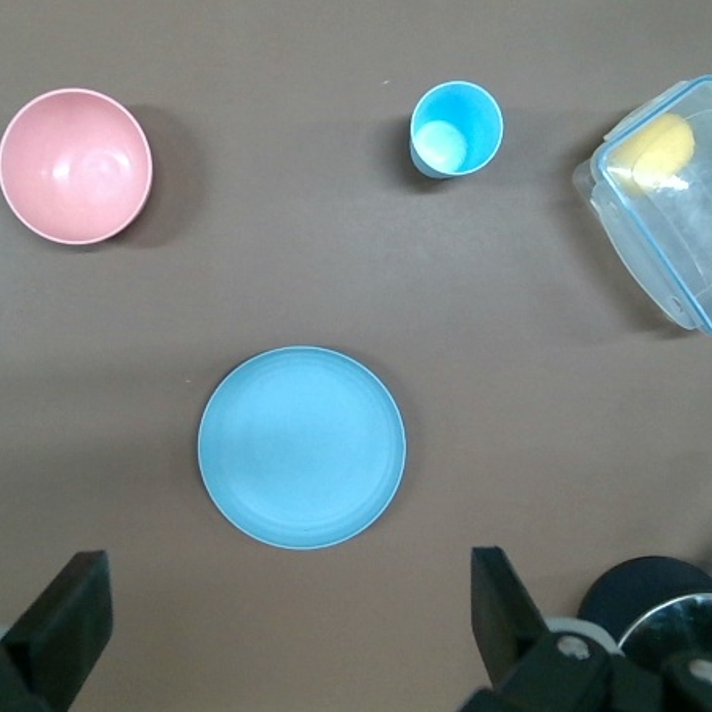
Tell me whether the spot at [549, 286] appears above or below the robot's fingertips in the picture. Above.
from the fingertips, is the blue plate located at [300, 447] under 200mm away No.
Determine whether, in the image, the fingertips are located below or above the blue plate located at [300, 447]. Below.
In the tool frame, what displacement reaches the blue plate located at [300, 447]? 18mm to the left; 104mm down; 435mm forward.
